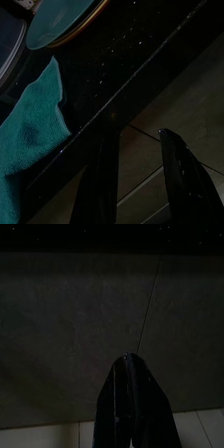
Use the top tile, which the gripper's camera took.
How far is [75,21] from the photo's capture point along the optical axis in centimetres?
21.7

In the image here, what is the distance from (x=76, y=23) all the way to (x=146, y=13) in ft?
0.293

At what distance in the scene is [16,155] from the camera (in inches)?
7.70

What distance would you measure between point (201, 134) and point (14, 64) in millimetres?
428

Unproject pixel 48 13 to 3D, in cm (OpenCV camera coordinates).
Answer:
(-11.1, -17.1, 33.5)

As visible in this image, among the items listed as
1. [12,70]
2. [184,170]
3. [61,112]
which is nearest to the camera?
[184,170]

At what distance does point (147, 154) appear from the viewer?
1.019 ft

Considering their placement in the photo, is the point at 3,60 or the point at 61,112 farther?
the point at 3,60

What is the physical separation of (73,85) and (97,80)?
0.137 feet

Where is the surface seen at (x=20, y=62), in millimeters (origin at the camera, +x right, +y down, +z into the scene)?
(-209, -113, 443)

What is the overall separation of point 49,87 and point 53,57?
57 mm

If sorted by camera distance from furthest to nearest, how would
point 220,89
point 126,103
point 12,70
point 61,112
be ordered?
1. point 12,70
2. point 220,89
3. point 61,112
4. point 126,103

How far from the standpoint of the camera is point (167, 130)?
0.100m

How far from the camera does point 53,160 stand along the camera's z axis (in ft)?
0.626

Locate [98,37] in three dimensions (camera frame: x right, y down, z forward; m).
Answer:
(-0.016, -0.087, 0.218)

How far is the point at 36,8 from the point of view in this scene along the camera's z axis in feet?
1.540

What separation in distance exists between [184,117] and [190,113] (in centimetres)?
1.0

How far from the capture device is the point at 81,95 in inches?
7.68

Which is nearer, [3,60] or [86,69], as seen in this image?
[86,69]

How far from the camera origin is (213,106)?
0.930 ft

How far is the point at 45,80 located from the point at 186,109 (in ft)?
0.655

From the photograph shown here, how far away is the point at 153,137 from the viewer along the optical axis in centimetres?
28.0

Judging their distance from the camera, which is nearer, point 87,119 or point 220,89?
point 87,119
